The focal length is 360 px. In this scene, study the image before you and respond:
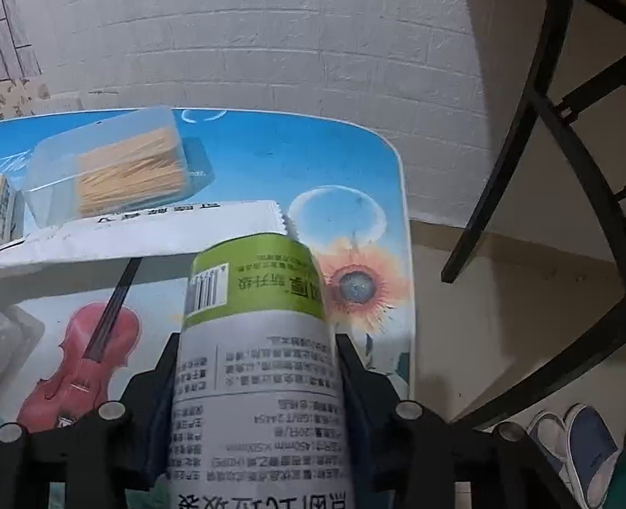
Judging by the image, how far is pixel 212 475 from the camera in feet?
0.205

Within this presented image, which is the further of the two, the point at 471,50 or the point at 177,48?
the point at 177,48

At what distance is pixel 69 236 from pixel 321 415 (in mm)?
119

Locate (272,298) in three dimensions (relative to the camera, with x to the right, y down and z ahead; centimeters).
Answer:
(-1.0, 1.1, 9.1)

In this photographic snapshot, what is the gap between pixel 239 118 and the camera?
0.792ft

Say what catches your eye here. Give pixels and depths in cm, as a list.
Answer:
- bag roll [257, 409]: 7.2 cm

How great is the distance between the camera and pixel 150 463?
0.062 meters

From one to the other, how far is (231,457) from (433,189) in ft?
2.616

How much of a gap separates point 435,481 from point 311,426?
0.099 feet

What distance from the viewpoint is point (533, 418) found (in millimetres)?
623

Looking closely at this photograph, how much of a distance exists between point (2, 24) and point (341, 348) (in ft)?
3.454

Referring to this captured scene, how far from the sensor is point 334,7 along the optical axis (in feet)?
1.664

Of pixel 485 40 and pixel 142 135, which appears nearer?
pixel 142 135

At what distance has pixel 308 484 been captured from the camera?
0.064 m

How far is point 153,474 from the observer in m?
0.062

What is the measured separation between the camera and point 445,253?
3.018 ft

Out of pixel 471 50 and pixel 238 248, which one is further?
pixel 471 50

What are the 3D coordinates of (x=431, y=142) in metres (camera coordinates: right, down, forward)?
(0.250, -0.226, 0.689)
